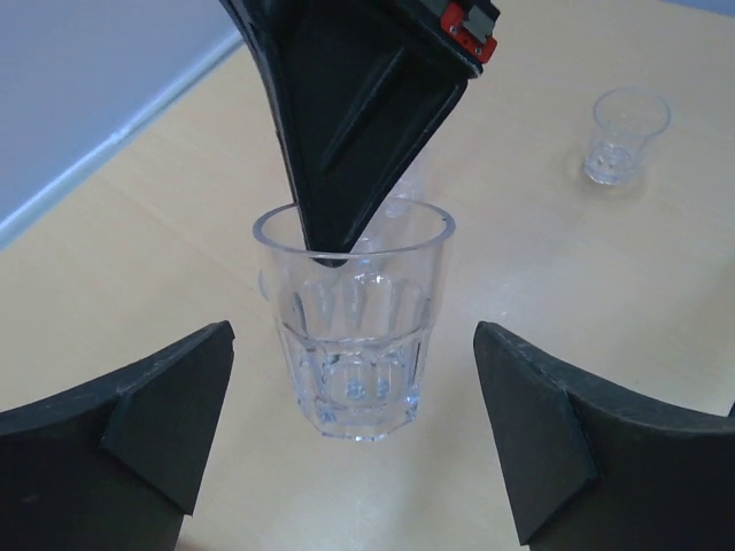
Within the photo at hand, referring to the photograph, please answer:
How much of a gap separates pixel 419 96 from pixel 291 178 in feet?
0.170

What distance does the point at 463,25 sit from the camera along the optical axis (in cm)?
13.1

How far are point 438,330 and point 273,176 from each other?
26.2 cm

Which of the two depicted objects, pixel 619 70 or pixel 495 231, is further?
pixel 619 70

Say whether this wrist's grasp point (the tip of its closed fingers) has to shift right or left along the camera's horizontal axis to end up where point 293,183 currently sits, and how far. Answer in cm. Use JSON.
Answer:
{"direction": "left", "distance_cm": 2.1}

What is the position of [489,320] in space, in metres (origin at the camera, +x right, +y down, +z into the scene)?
(0.105, 0.034, 0.396)

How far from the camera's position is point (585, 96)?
19.81 inches

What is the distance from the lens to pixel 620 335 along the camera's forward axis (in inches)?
14.67

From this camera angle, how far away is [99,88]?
56.0cm

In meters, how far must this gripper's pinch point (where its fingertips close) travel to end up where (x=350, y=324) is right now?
0.011

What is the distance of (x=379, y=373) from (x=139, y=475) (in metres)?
0.090

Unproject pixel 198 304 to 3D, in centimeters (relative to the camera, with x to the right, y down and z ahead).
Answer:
(-17.2, 2.3, 44.6)

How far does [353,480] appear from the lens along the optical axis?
1.148ft

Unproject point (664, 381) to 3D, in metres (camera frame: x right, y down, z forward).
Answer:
(0.232, 0.078, 0.350)

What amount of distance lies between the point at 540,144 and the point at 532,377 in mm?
443

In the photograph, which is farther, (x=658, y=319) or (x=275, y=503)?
(x=658, y=319)

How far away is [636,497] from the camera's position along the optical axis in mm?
61

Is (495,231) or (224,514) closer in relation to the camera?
(224,514)

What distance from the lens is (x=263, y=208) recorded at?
0.493 metres

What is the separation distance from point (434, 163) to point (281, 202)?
0.172 metres

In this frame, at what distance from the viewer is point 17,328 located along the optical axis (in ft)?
1.526

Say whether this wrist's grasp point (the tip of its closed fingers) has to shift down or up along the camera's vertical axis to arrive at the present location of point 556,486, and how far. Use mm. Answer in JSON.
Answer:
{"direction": "down", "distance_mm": 23}

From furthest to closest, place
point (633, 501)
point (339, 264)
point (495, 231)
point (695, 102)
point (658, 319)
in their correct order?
point (695, 102)
point (495, 231)
point (658, 319)
point (339, 264)
point (633, 501)

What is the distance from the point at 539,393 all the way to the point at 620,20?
0.641m

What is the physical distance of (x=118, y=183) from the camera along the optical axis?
1.792ft

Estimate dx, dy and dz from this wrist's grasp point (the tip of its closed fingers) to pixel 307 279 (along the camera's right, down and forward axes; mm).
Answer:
(-16, -17, 8)

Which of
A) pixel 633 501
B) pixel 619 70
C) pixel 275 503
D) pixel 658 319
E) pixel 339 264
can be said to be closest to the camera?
pixel 633 501
